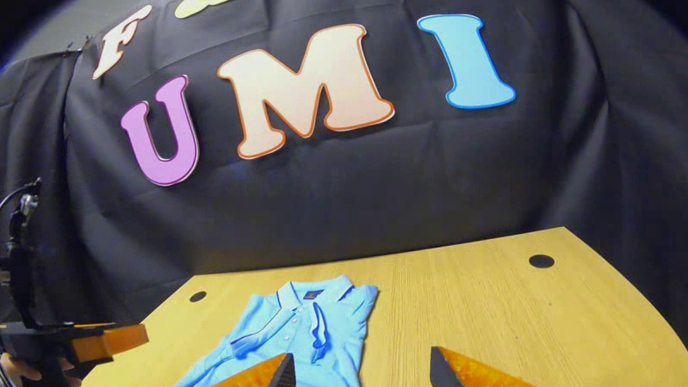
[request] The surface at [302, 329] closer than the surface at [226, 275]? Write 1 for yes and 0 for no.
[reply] 1
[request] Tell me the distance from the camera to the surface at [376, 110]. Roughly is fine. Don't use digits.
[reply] Five hundred fifty-six millimetres
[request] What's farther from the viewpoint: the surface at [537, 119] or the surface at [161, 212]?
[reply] The surface at [161, 212]
